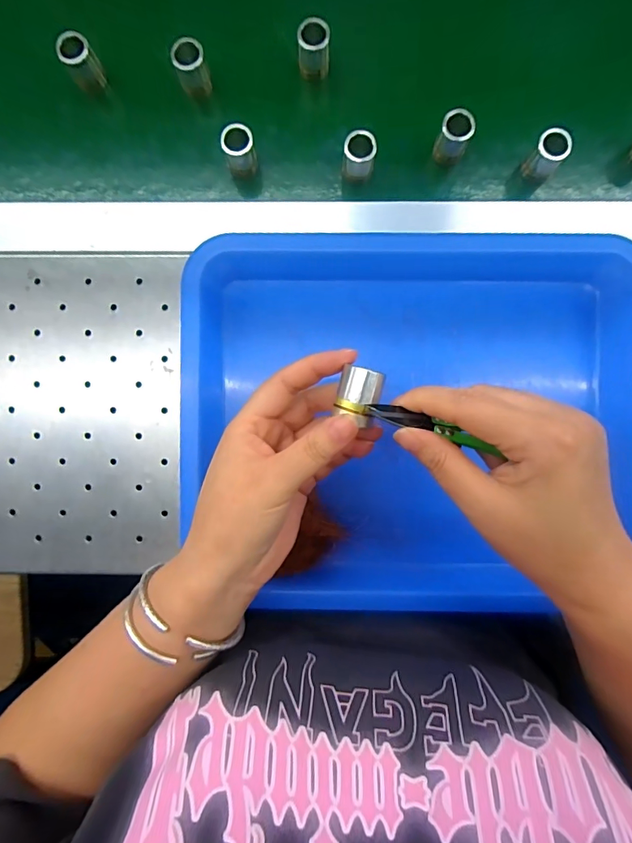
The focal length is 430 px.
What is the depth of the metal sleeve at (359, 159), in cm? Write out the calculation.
Edges: (361, 129), (357, 182)
Physical span ≈ 3.9 cm
Span in pixels = √((361 − 357)² + (182 − 129)²) = 53 px
Distance = focal length × physical span ÷ span in pixels = 430 × 3.9 ÷ 53 = 31.6 cm
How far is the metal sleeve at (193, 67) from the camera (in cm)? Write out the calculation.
Edges: (182, 37), (199, 98)
Physical span ≈ 4.8 cm
Span in pixels = √((199 − 182)² + (98 − 37)²) = 63 px
Distance = focal length × physical span ÷ span in pixels = 430 × 4.8 ÷ 63 = 32.8 cm
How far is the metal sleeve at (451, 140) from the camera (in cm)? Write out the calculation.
Edges: (465, 109), (444, 165)
Physical span ≈ 4.4 cm
Span in pixels = √((465 − 444)² + (165 − 109)²) = 60 px
Distance = focal length × physical span ÷ span in pixels = 430 × 4.4 ÷ 60 = 31.5 cm
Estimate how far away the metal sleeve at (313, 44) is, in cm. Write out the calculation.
Edges: (313, 16), (313, 80)
Physical span ≈ 4.7 cm
Span in pixels = 80 − 16 = 64 px
Distance = focal length × physical span ÷ span in pixels = 430 × 4.7 ÷ 64 = 31.6 cm
